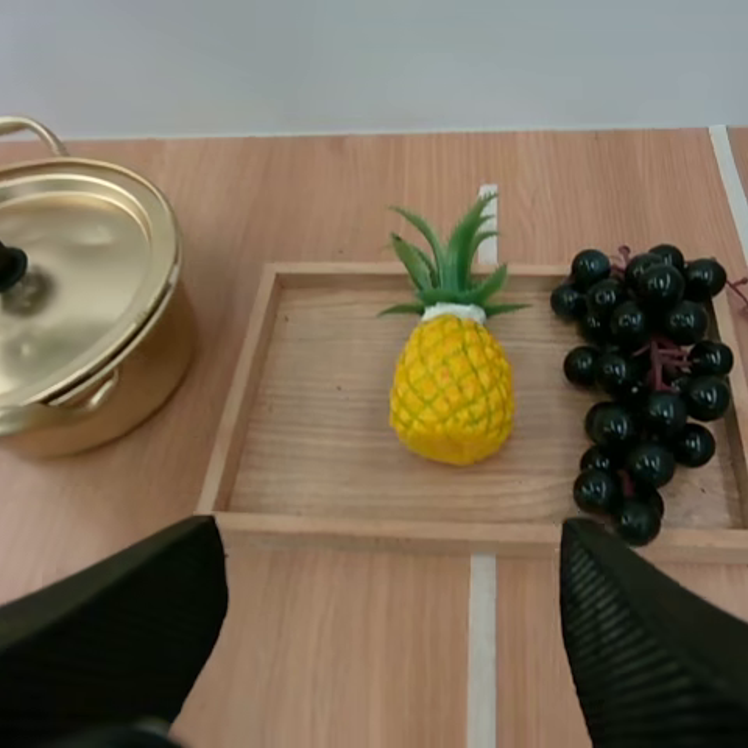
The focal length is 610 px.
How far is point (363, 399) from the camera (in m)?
0.321
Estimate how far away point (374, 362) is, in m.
0.333
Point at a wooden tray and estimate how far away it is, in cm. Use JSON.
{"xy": [307, 466], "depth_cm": 30.3}
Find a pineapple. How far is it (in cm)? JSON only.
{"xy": [452, 393], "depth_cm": 25.5}
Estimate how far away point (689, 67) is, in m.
0.395
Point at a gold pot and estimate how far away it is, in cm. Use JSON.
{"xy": [75, 331], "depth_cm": 27.4}
